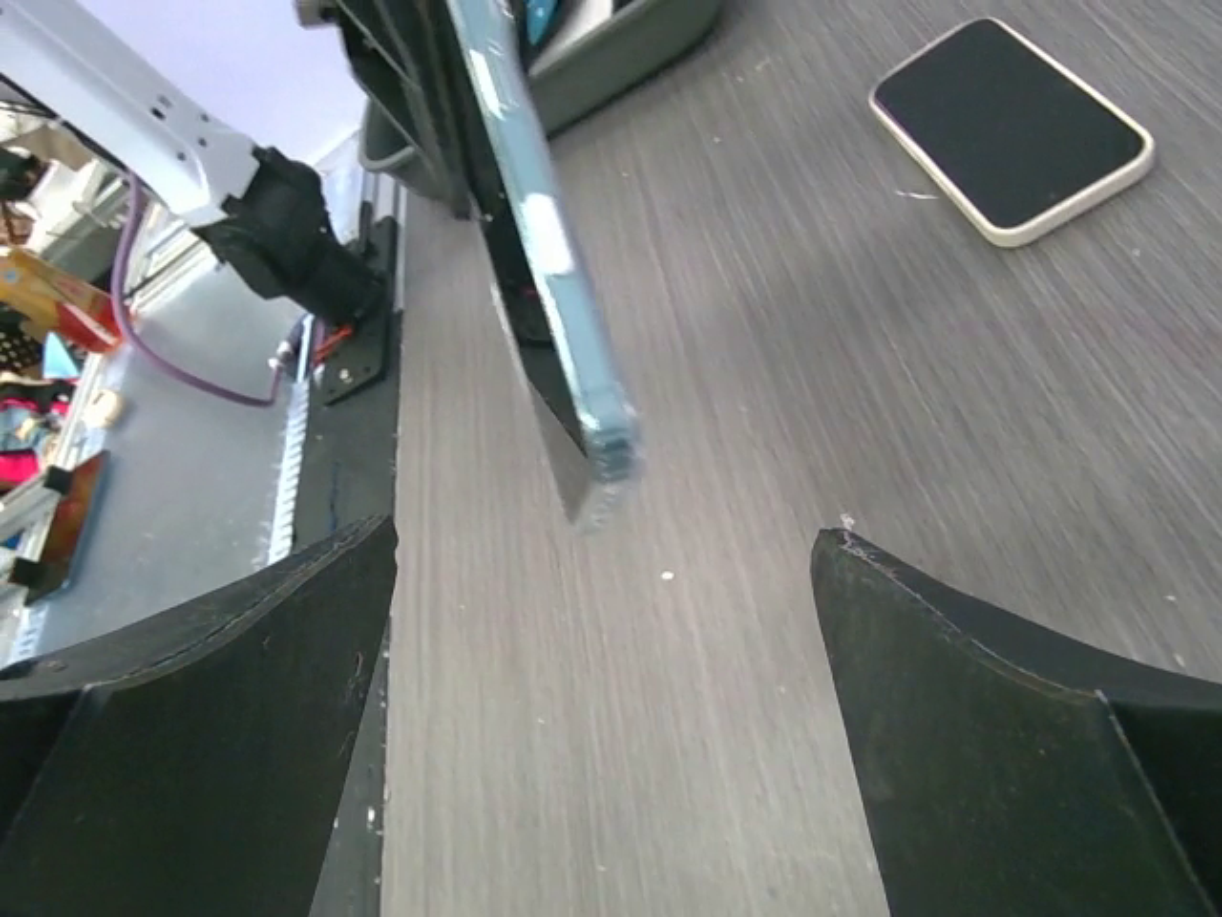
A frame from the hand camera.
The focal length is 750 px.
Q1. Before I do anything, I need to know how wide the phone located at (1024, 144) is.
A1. 8.2 centimeters

